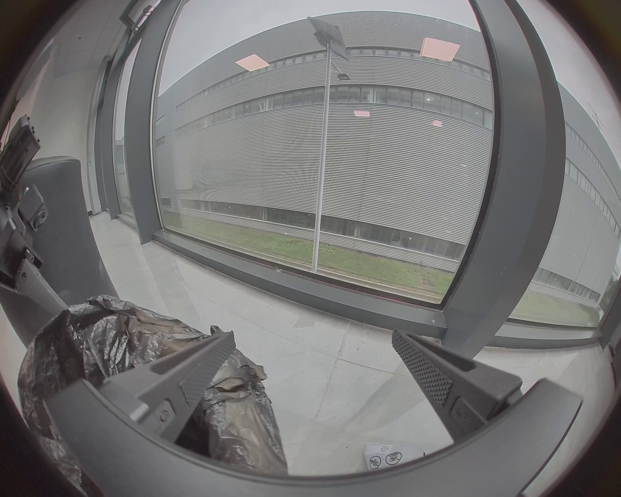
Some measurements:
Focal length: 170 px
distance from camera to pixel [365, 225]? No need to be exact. Close to 16in.
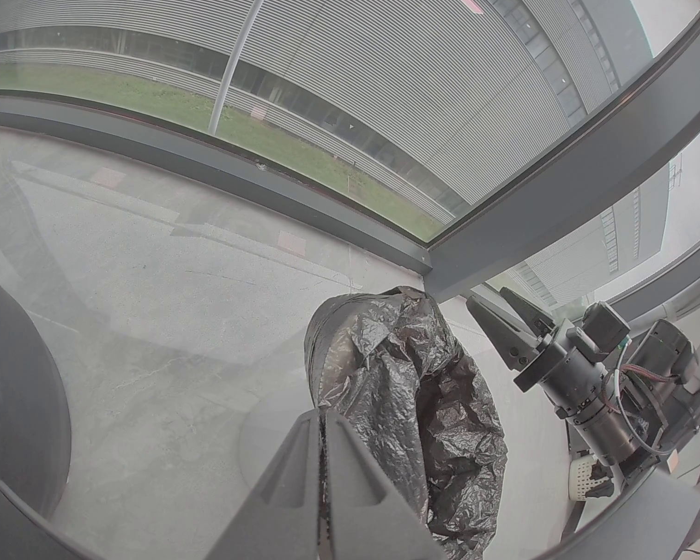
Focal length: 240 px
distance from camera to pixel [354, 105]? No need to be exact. Close to 15in.
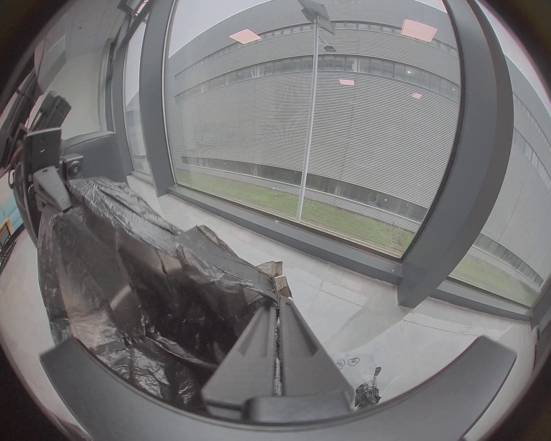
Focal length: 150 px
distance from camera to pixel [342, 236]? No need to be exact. Close to 20in.
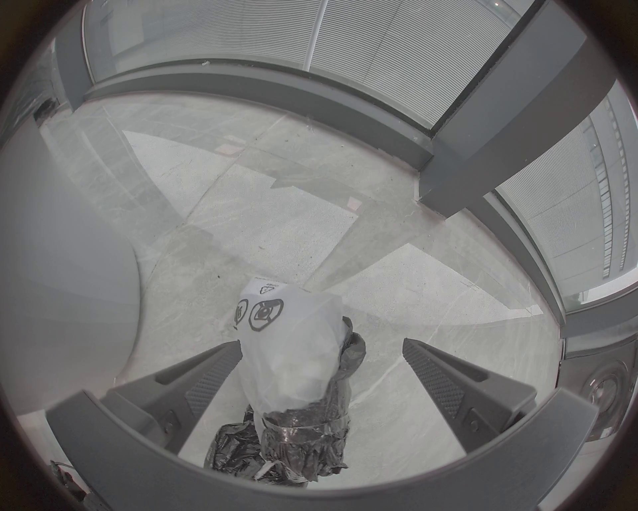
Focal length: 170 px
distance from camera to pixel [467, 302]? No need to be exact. Close to 8in.
